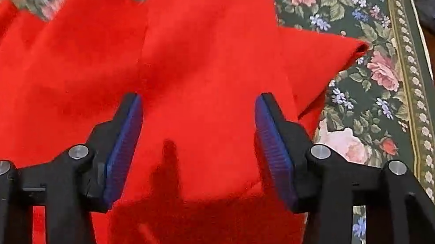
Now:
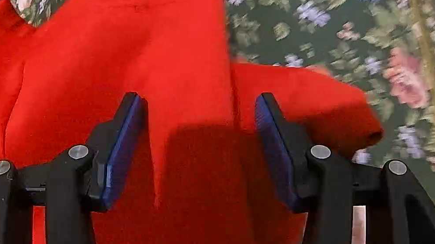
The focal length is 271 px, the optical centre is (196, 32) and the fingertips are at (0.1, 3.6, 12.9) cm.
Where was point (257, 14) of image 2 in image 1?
[283, 16]
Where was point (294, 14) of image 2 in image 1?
[307, 21]
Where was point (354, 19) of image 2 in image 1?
[348, 29]
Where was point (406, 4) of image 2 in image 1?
[388, 24]
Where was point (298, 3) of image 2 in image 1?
[310, 14]
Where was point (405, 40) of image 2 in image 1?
[385, 47]
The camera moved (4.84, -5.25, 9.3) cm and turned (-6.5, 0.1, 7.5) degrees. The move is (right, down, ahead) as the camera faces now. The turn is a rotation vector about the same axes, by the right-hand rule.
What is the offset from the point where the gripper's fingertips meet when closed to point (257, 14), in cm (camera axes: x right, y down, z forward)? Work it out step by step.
Same point in image 1: (283, 16)
Lens distortion: small
With the camera's turn undone = (283, 16) rotated by (6.5, -0.1, -7.5) degrees = (279, -27)
Shift in y = -27 − 14 = -41 px
Pixels from centre = -27 − 32 = -59 px
Depth = (focal length × move down − pixels from centre × move ahead) / shift = (271 × (-5.25) − (-59) × 9.3) / (-41) = (-1422.75 − (-548.7)) / (-41) = -874.05 / (-41) = 21.3 cm
Right of the camera = (x − centre x) × depth / focal length = (257 − 196) × 21.3 / 271 = 4.8 cm
Down from the camera = (y − centre y) × depth / focal length = (14 − 32) × 21.3 / 271 = -1.4 cm
From the fingertips = (right, down, depth) − fingertips = (4.8, -1.4, 21.3) − (0.1, 3.6, 12.9) = (4.7, -5.0, 8.4) cm
If I closed now, would that point be between the fingertips? no
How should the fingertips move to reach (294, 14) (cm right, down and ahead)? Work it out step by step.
Same point in image 1: (307, 21)
Lens distortion: small
With the camera's turn undone = (307, 21) rotated by (6.5, -0.1, -7.5) degrees = (304, -25)
Shift in y = -25 − 14 = -39 px
Pixels from centre = -25 − 32 = -57 px
Depth = (focal length × move down − pixels from centre × move ahead) / shift = (271 × (-5.25) − (-57) × 9.3) / (-39) = (-1422.75 − (-530.1)) / (-39) = -892.65 / (-39) = 22.9 cm
Right of the camera ≈ 8.7 cm
Down from the camera ≈ -1.6 cm
From the fingertips = (right, down, depth) − fingertips = (8.7, -1.6, 22.9) − (0.1, 3.6, 12.9) = (8.6, -5.2, 10.0) cm
If I closed now, would that point be between the fingertips? no
